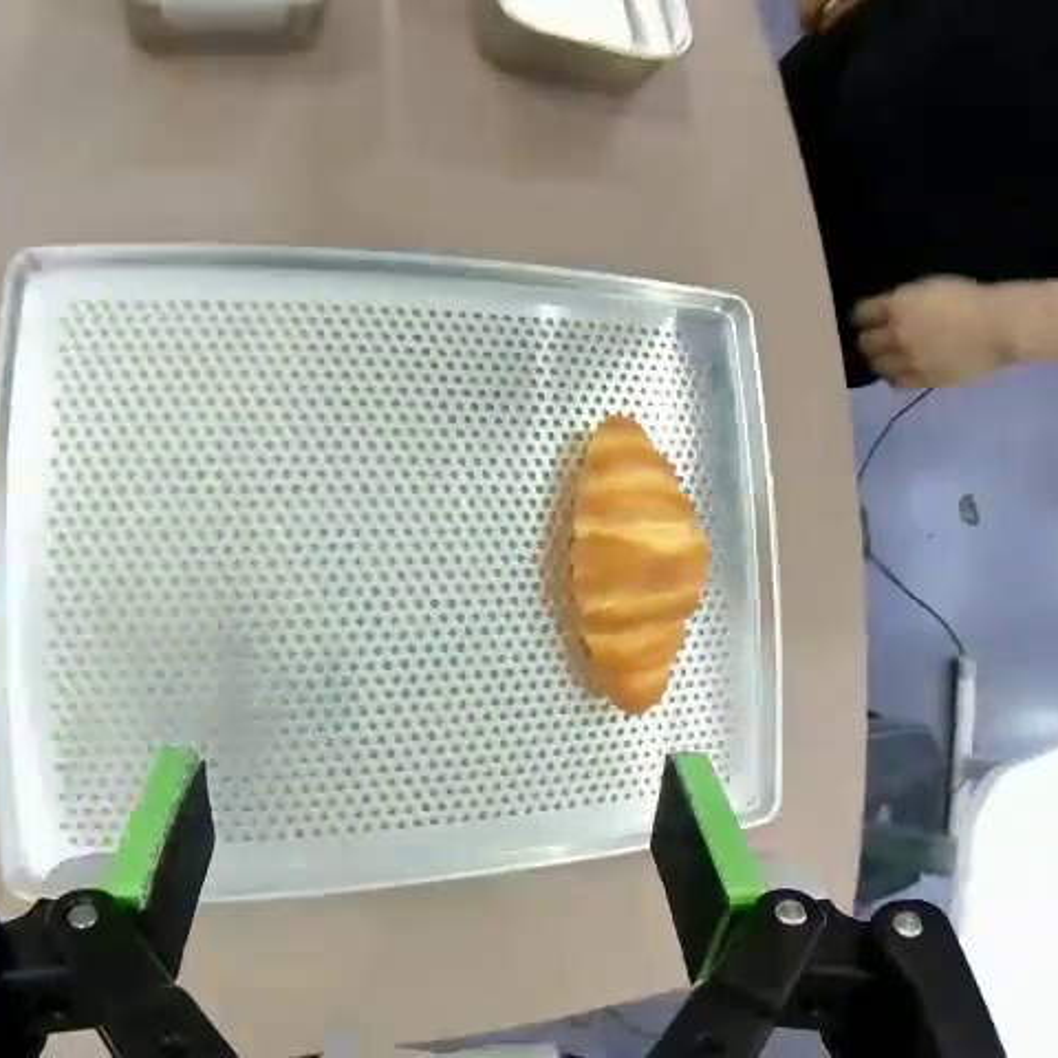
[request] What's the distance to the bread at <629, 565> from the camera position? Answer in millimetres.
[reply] 357 mm
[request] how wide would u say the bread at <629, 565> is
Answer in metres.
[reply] 0.066 m
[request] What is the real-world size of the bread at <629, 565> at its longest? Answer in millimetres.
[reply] 141 mm
